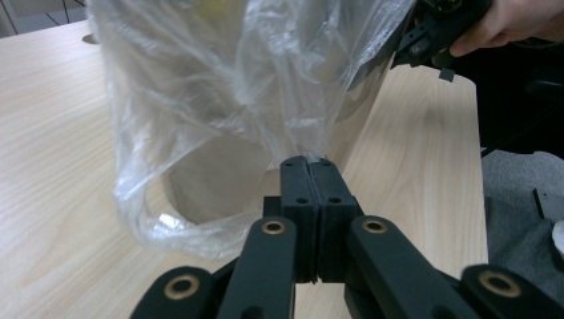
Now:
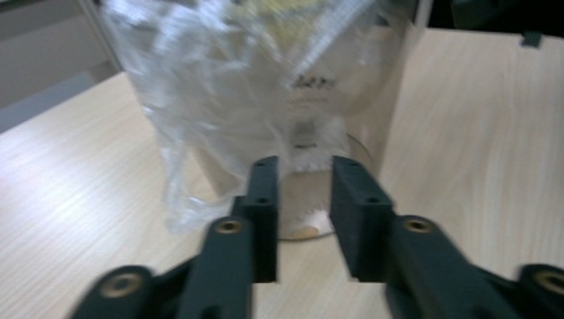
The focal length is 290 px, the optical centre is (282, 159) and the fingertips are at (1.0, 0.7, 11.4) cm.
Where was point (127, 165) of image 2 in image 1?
[35, 140]
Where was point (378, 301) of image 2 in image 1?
[337, 301]
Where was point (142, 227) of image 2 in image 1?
[57, 217]
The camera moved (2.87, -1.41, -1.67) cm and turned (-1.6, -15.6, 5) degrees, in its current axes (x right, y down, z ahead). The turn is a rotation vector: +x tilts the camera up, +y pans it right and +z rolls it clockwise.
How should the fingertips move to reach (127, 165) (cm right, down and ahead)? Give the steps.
Same point in image 1: (35, 140)
Lens distortion: small
With the camera's turn undone = (35, 140) rotated by (1.6, 15.6, -5) degrees = (147, 151)
Shift in x = 147 − 127 = 20 px
Pixels from centre = 147 − 282 = -135 px
Depth = (focal length × move right − pixels from centre × move ahead) ÷ shift = (290 × 2.87 − (-135) × (-1.67)) ÷ 20 = (832.3 − 225.45) ÷ 20 = 606.85 ÷ 20 = 30.3 cm
Right of the camera ≈ -16.3 cm
Down from the camera ≈ 0.6 cm
From the fingertips = (right, down, depth) − fingertips = (-16.3, 0.6, 30.3) − (1.0, 0.7, 11.4) = (-17.3, -0.1, 18.9) cm
Between the fingers? no
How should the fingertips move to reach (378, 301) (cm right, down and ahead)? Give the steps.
Same point in image 1: (337, 301)
Lens distortion: small
With the camera's turn undone = (337, 301) rotated by (1.6, 15.6, -5) degrees = (438, 295)
Shift in x = 438 − 378 = 60 px
Pixels from centre = 438 − 282 = 156 px
Depth = (focal length × move right − pixels from centre × move ahead) ÷ shift = (290 × 2.87 − 156 × (-1.67)) ÷ 60 = (832.3 − (-260.52)) ÷ 60 = 1092.82 ÷ 60 = 18.2 cm
Right of the camera = (x − centre x) × depth ÷ focal length = (378 − 282) × 18.2 ÷ 290 = 6.0 cm
Down from the camera = (y − centre y) × depth ÷ focal length = (301 − 159) × 18.2 ÷ 290 = 8.9 cm
From the fingertips = (right, down, depth) − fingertips = (6.0, 8.9, 18.2) − (1.0, 0.7, 11.4) = (5.0, 8.2, 6.8) cm
Between the fingers? no
